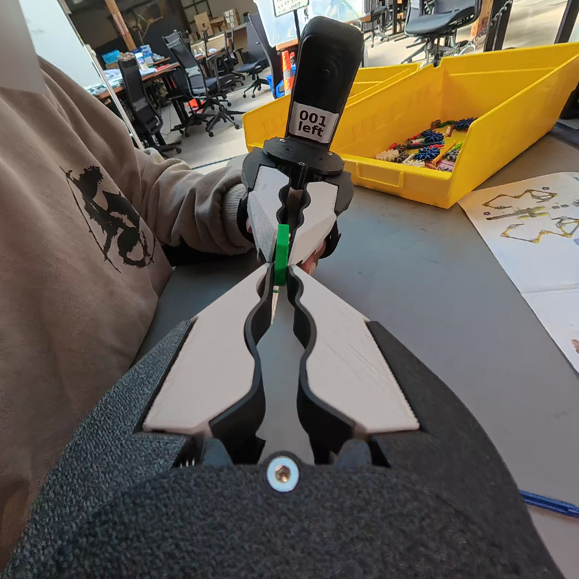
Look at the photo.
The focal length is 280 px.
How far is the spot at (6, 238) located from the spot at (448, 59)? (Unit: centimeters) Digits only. 68
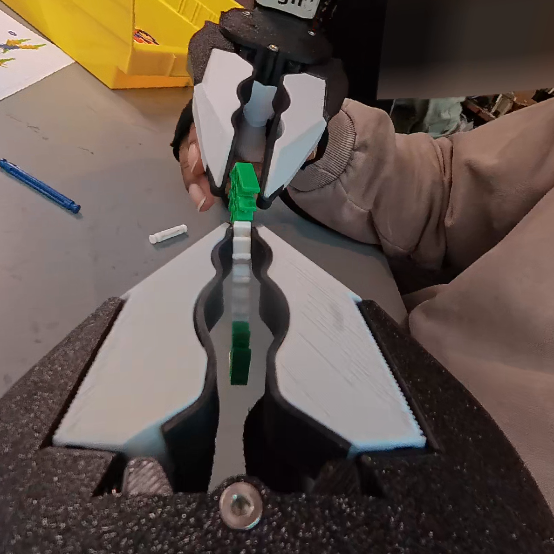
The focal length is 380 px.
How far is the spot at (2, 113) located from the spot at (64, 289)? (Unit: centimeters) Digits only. 17
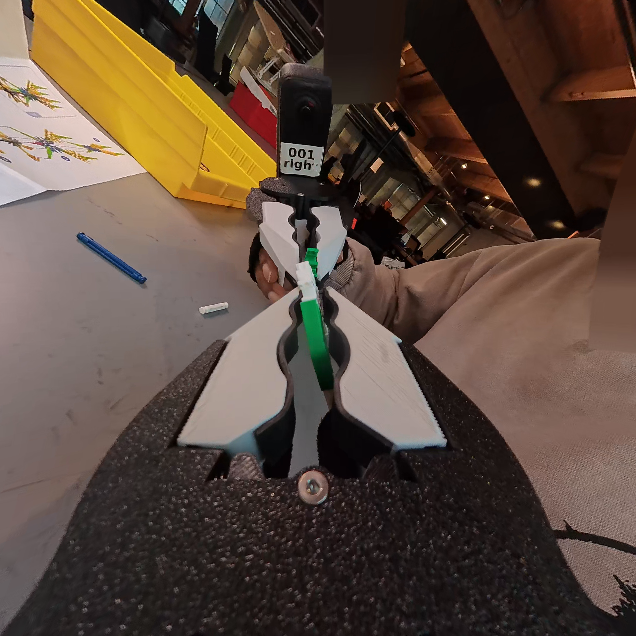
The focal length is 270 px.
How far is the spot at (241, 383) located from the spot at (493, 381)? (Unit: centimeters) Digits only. 27
